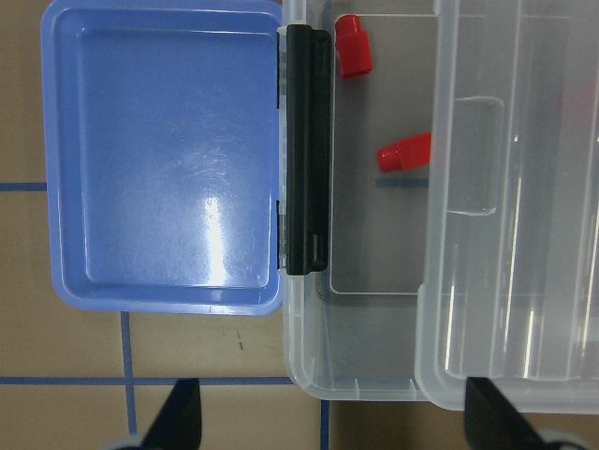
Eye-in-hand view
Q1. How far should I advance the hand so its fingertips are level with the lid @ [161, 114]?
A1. 13.3 in

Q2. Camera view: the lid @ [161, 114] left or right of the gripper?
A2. Left

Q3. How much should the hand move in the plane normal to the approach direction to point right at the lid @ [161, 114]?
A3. Left: 6.6 in / up: 5.8 in

